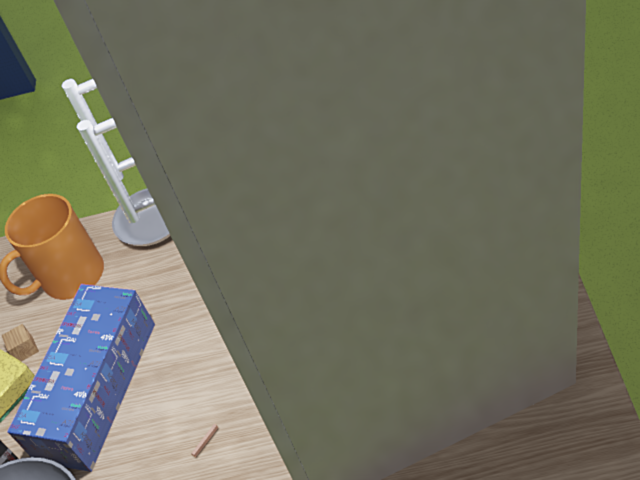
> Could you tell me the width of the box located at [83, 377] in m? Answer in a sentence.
The box located at [83, 377] is approximately 0.099 m in width.
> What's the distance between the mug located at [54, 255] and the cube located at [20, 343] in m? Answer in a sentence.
The direct distance between the mug located at [54, 255] and the cube located at [20, 343] works out to 0.113 m.
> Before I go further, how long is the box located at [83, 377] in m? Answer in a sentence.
The longest visible dimension of the box located at [83, 377] is 0.205 m.
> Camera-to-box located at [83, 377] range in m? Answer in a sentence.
The camera sees the box located at [83, 377] at a depth of 1.005 m.
